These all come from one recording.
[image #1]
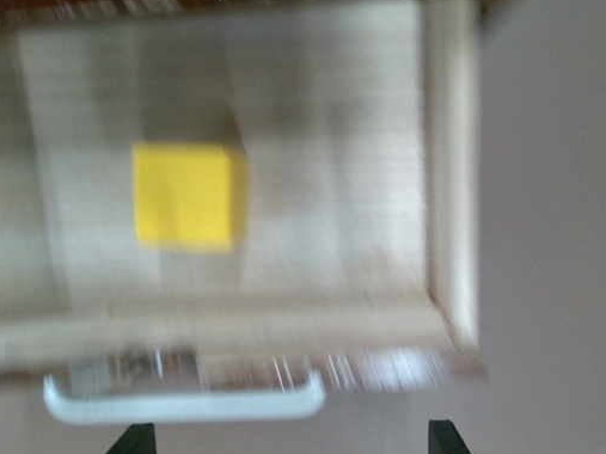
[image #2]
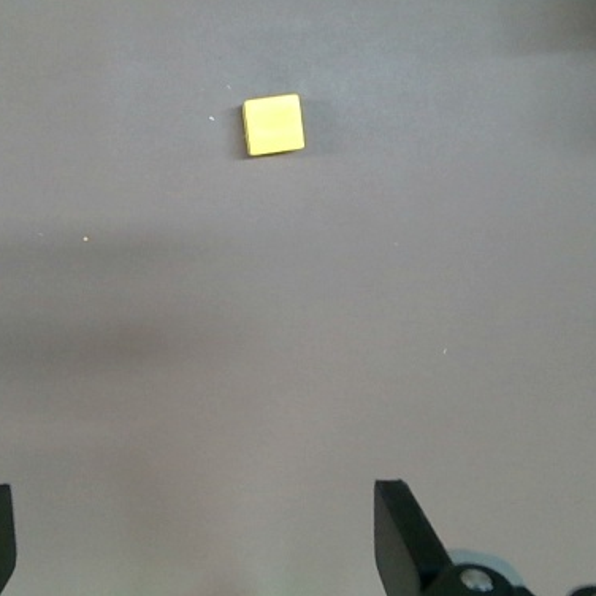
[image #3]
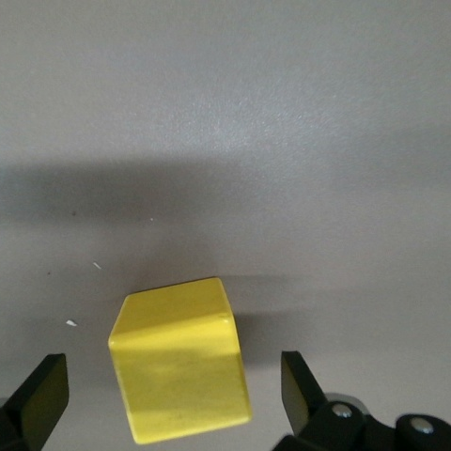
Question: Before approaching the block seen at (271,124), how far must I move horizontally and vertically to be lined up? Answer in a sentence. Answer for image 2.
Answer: Translate 48mm to the right and 146mm up.

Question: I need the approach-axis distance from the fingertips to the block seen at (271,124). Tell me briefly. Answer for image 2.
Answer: 413mm from the fingertips.

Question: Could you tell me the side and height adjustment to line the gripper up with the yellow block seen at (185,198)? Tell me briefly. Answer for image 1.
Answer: 55mm to the left and 83mm up in the tool frame.

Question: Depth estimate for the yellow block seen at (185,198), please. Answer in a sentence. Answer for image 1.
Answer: I'd say 224mm.

